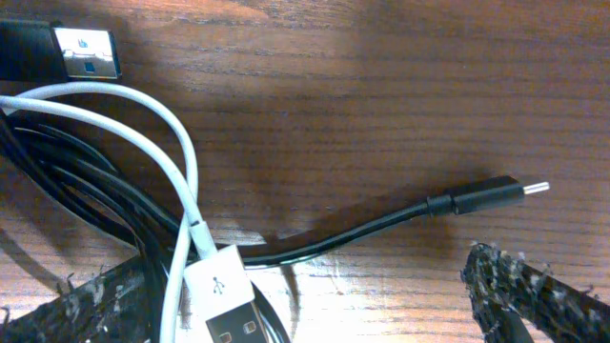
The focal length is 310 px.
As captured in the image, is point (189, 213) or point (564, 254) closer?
point (189, 213)

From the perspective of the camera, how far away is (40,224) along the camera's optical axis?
0.307 ft

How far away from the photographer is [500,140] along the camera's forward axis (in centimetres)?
9.4

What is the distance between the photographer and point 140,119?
89mm

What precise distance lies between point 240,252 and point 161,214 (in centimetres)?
2.7

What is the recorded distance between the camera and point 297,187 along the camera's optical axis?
94 millimetres

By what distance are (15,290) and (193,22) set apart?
101 mm

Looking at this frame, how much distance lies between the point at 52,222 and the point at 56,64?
47 mm

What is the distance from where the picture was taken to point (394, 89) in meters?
0.090

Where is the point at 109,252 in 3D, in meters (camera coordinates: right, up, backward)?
(-0.061, -0.026, -0.096)

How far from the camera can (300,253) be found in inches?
3.81

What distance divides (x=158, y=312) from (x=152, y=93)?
0.062 m

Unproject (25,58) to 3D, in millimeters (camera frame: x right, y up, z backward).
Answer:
(-75, 30, -83)

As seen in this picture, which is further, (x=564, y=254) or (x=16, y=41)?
(x=564, y=254)

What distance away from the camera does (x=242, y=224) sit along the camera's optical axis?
96 millimetres

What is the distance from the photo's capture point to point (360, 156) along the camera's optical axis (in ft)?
0.306

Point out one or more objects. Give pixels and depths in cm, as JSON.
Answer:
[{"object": "free black plug", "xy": [486, 195], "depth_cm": 9.1}]

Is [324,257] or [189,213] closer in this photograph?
[189,213]
